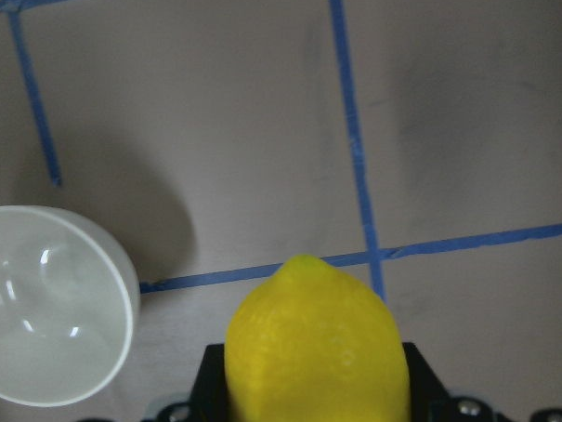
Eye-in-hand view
I'd like the distance from the camera to the spot at 474,217.
Answer: That's 0.341 m.
Find the depth of the spot at 346,404.
Answer: About 0.114 m from the camera.
Give the depth of the spot at 39,46 relative to the camera.
Answer: Roughly 0.329 m.
